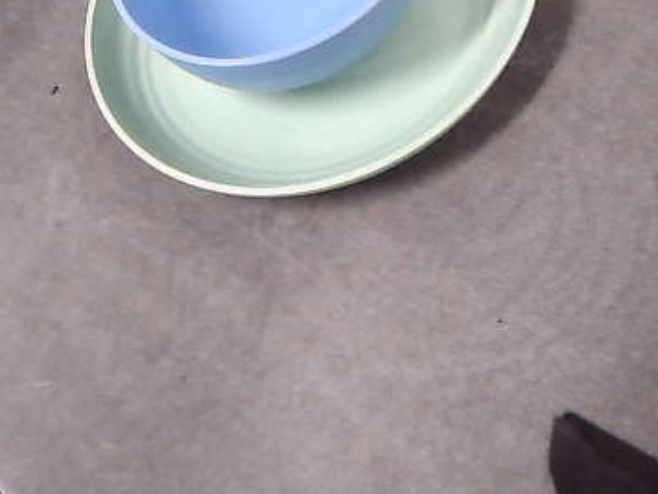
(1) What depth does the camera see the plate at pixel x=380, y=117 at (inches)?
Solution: 13.6 inches
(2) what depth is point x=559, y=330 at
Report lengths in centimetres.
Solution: 30.4 centimetres
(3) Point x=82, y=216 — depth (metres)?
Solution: 0.369 metres
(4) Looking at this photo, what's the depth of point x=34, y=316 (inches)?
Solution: 14.0 inches
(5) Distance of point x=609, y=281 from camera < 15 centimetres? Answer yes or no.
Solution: no
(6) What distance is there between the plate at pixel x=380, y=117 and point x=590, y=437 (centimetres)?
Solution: 24.5 centimetres
